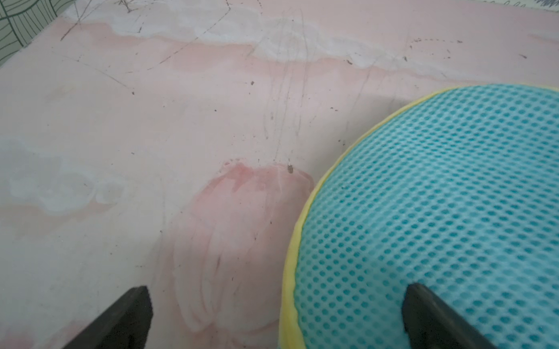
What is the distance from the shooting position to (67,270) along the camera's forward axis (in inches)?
5.85

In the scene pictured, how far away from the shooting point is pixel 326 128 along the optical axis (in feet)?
0.682

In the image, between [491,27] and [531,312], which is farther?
[491,27]

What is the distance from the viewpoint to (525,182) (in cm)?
11.6

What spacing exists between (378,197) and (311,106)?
0.112m

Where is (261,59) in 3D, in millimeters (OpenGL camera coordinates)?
(-18, 101, -245)

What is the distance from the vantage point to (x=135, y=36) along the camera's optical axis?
250 millimetres

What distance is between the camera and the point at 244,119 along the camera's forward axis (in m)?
0.207

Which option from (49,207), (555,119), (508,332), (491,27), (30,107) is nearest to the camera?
(508,332)

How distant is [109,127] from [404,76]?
250mm

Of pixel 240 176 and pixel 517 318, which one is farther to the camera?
pixel 240 176

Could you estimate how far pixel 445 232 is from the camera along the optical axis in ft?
0.368

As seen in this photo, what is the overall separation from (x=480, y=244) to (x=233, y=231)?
11.9cm

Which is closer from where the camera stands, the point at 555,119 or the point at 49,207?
the point at 555,119

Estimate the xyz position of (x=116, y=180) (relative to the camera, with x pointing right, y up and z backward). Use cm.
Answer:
(-10.6, -0.3, -17.6)

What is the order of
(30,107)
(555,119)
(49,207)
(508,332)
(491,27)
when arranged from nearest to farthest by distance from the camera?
(508,332) → (555,119) → (49,207) → (30,107) → (491,27)

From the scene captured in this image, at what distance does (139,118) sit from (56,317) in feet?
0.404

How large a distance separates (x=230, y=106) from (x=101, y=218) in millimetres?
113

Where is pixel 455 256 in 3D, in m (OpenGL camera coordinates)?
(0.066, -0.028, -0.106)

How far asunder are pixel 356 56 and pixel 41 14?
1.169 ft

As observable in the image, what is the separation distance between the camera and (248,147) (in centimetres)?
19.5

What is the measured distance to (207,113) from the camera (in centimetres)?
20.8

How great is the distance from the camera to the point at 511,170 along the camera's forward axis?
12.1 centimetres
